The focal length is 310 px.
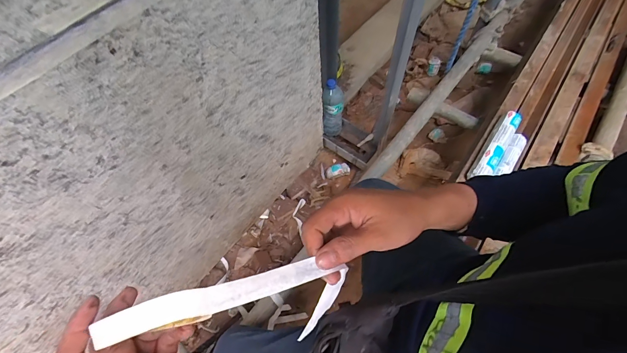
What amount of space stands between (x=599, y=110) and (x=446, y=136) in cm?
48.9

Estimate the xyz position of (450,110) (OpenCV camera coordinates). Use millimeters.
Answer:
(477, -229, 1073)

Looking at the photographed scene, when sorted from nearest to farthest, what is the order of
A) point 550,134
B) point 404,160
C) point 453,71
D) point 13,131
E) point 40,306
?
point 13,131, point 40,306, point 550,134, point 453,71, point 404,160

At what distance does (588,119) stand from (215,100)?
1071 millimetres

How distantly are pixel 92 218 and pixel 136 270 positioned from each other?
9.36 inches

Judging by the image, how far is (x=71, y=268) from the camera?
552 millimetres

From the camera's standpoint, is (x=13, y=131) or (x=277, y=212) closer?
(x=13, y=131)

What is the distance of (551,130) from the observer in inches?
34.75

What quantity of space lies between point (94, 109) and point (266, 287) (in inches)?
14.74

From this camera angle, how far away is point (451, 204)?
0.317 meters

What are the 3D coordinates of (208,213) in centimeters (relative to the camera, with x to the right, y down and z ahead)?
(-28.3, 10.0, 81.8)

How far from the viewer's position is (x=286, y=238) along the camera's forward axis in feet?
3.768

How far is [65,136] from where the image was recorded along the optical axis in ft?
1.372

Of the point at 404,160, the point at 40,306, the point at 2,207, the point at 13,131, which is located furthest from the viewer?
the point at 404,160

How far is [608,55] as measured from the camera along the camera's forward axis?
1102 mm

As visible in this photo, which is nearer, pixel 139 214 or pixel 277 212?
pixel 139 214

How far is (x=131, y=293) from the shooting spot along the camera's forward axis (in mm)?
264

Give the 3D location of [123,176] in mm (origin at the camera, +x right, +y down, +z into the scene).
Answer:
(-332, 0, 530)

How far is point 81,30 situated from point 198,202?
18.24 inches

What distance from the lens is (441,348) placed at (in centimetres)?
28.9

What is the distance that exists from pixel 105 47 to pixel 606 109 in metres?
1.318

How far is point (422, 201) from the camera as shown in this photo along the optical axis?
0.300 m

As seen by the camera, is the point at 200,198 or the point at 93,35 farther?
the point at 200,198
